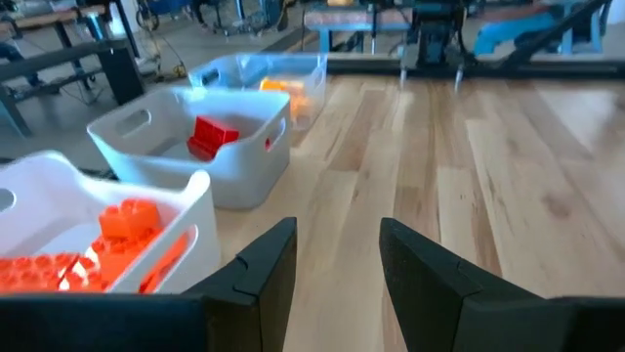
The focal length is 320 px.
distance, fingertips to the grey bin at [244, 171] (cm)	20
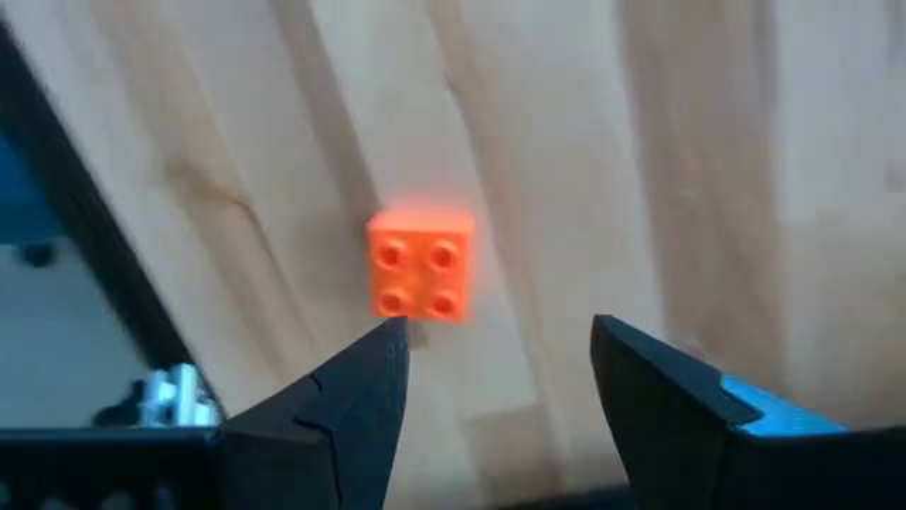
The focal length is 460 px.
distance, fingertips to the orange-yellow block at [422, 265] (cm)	5
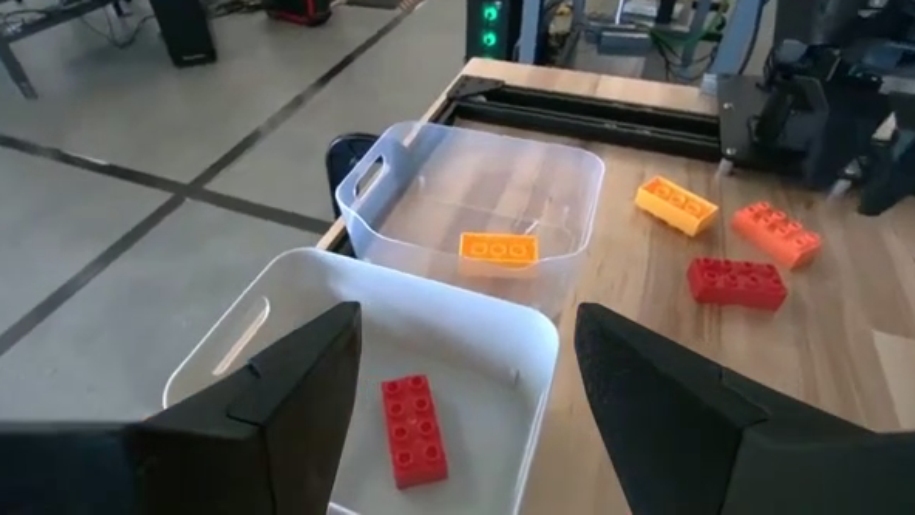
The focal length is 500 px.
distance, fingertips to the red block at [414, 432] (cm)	21
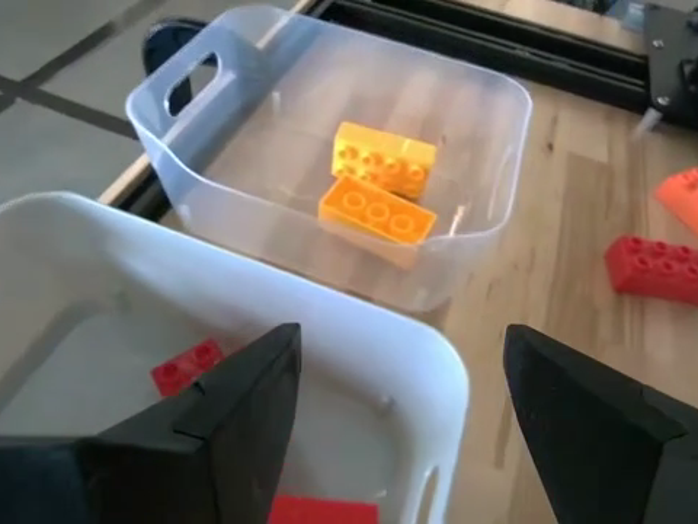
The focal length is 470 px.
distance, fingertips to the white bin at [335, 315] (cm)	8
